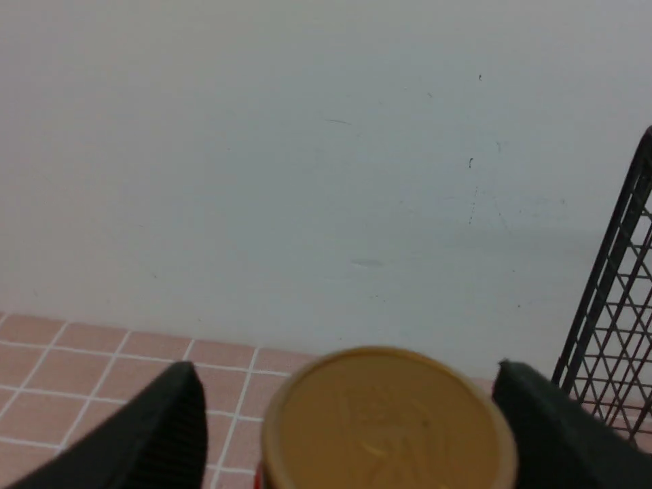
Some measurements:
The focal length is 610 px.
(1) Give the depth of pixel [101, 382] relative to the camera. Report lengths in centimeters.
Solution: Around 43 cm.
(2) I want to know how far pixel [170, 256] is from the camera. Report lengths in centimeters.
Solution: I'd say 43 cm.
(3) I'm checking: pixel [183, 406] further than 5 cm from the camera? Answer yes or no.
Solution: Yes
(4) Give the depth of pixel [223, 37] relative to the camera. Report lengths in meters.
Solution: Pixel [223, 37] sits about 0.34 m away.
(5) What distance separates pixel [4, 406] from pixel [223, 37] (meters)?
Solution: About 0.28 m, straight-line.
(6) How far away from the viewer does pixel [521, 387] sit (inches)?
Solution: Pixel [521, 387] sits about 4 in away.
